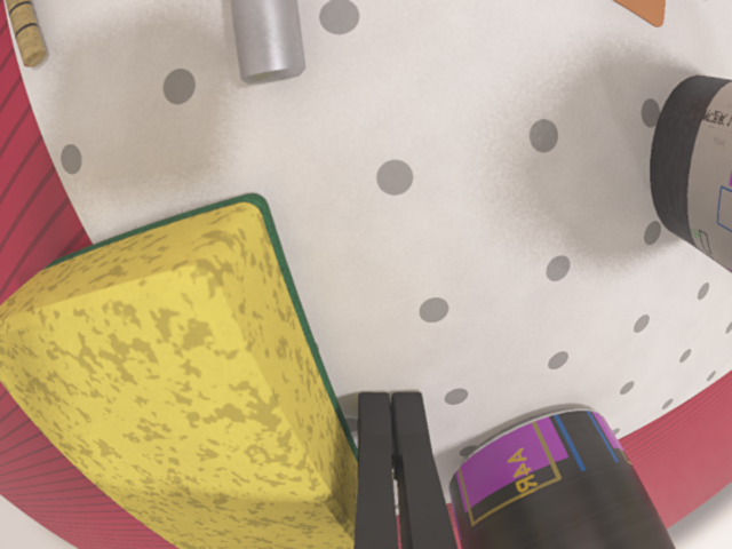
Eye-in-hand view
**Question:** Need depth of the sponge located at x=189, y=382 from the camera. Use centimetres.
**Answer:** 4.9 centimeters, roughly.

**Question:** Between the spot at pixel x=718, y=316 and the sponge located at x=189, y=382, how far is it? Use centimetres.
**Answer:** Roughly 18.9 centimeters in a straight line.

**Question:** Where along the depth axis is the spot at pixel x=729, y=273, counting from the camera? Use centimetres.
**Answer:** Maybe 9.2 centimeters.

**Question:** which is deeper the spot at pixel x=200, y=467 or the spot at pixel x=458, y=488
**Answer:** The spot at pixel x=458, y=488, by depth.

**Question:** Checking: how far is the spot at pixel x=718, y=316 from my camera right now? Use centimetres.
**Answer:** The spot at pixel x=718, y=316 sits about 10.3 centimeters away.

